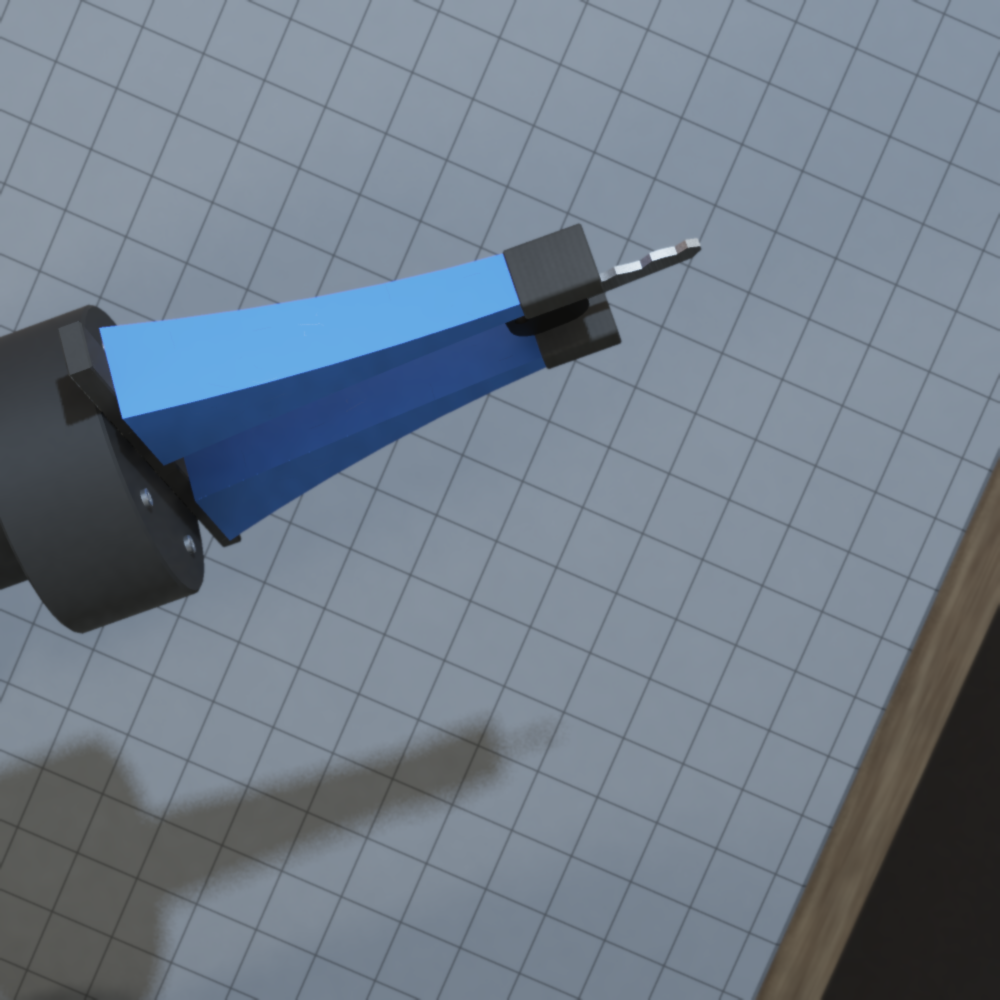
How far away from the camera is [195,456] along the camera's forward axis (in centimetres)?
60.6

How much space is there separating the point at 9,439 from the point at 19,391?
13 millimetres

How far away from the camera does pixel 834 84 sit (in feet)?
2.826

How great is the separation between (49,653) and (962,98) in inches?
15.77

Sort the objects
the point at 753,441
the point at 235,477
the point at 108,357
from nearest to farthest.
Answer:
1. the point at 108,357
2. the point at 235,477
3. the point at 753,441

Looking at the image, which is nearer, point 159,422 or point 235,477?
point 159,422

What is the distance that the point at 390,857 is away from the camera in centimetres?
88.0

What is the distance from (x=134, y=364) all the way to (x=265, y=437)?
0.185 ft

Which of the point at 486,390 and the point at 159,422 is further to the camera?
the point at 486,390

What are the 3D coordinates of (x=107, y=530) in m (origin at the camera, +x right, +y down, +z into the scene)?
(-0.095, 0.007, 0.561)

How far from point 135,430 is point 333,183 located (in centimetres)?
32.4

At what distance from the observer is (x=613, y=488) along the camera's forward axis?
871mm

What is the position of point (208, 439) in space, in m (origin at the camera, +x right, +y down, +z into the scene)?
(-0.072, -0.015, 0.575)

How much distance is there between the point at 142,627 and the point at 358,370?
1.083 ft

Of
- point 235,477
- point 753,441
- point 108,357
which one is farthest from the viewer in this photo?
point 753,441

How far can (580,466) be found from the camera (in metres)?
0.870

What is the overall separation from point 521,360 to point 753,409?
11.23 inches

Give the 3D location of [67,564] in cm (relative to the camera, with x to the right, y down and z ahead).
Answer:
(-10.5, 1.6, 56.4)

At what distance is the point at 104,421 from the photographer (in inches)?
21.98

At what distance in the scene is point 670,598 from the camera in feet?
2.866

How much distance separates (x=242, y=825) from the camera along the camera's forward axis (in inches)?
34.61

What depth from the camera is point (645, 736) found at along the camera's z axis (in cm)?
87.7
